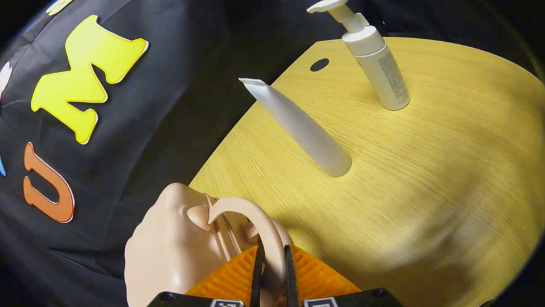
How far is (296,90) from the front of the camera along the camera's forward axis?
0.439 meters

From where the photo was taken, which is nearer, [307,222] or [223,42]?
[307,222]

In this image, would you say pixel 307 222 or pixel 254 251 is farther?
pixel 307 222

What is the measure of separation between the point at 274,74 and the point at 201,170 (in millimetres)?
383

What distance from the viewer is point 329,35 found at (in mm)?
484

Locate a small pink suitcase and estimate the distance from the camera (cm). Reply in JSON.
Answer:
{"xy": [169, 255], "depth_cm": 11.5}

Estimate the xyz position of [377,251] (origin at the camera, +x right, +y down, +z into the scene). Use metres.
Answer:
(0.110, 0.115, 0.158)

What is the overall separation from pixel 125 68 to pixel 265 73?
377 mm

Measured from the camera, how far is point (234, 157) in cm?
46.8

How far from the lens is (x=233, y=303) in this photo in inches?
2.21

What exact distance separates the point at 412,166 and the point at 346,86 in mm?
222

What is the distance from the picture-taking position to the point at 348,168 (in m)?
0.239

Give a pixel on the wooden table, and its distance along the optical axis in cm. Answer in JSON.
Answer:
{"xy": [436, 187], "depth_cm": 14.9}

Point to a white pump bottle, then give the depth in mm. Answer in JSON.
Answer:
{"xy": [378, 61], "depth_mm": 179}

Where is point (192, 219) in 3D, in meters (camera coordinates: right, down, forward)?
(-0.071, 0.065, 0.152)

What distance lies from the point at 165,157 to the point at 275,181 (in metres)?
0.345

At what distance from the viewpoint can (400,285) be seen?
0.117 m

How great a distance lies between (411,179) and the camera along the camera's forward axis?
0.575 feet

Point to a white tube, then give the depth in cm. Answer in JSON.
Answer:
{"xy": [301, 125], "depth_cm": 17.8}

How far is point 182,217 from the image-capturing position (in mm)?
149

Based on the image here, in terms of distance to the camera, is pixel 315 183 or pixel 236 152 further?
pixel 236 152
